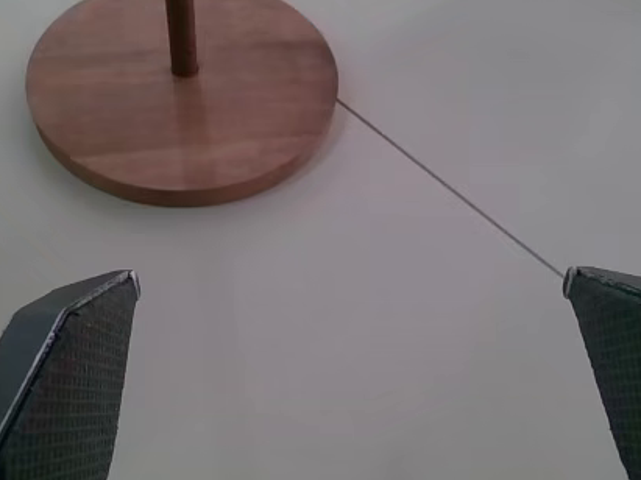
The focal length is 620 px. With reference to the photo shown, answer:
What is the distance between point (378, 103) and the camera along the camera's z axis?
0.317m

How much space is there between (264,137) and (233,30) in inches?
2.88

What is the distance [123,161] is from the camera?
25.3 cm

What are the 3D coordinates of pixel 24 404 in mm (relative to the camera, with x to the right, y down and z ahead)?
(-30, 17, 60)

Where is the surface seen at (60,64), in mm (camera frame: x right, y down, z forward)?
(-122, -83, 280)

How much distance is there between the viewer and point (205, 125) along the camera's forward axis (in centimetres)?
27.4

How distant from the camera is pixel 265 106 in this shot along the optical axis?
0.286 m

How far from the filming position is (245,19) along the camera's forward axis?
1.037ft

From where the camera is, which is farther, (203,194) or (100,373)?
(203,194)

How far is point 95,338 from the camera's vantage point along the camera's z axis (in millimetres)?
80

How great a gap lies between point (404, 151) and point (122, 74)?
139 mm

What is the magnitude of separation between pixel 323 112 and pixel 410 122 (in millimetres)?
48

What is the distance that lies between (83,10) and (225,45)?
2.93 inches

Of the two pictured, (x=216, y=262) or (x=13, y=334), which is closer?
(x=13, y=334)

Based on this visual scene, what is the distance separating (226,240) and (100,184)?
0.192 ft

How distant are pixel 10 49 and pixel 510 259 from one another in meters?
0.260

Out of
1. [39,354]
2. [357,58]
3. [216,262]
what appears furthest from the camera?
[357,58]

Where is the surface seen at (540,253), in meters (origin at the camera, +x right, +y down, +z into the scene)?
(0.093, 0.006, 0.270)

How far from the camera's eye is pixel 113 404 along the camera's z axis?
0.085 meters

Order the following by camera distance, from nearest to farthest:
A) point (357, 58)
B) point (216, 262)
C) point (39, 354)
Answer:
point (39, 354) < point (216, 262) < point (357, 58)

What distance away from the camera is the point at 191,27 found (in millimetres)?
255

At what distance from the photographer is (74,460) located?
0.069 m
